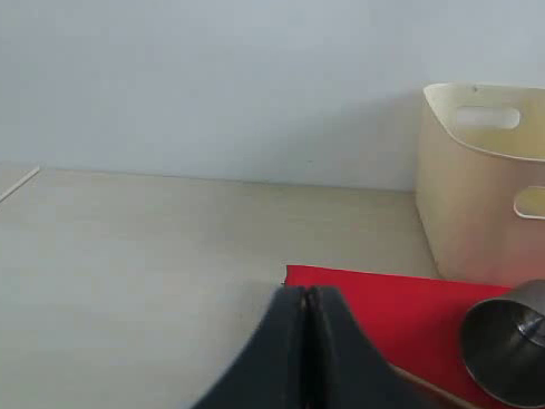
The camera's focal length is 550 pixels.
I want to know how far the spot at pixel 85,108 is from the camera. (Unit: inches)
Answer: Around 26.5 in.
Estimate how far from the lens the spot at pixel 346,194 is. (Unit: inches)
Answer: Around 26.4 in.
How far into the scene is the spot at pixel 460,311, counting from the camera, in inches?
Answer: Around 17.3 in.
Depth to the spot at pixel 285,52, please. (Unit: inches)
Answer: Around 24.2 in.
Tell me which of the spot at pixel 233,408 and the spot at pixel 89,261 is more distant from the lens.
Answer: The spot at pixel 89,261.
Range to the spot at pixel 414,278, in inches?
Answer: Around 18.8 in.
